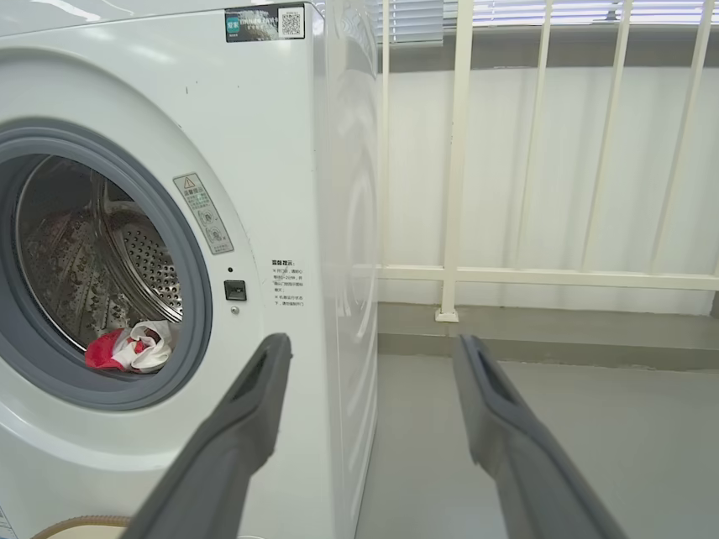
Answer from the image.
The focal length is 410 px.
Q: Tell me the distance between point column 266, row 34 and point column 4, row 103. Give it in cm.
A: 28.2 cm
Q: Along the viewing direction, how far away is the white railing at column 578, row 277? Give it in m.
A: 1.253 m
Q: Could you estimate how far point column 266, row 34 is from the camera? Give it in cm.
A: 33.9 cm
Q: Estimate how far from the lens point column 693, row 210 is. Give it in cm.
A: 124.5 cm
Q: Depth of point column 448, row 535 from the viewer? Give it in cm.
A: 63.7 cm
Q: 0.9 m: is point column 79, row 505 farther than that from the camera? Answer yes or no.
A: No
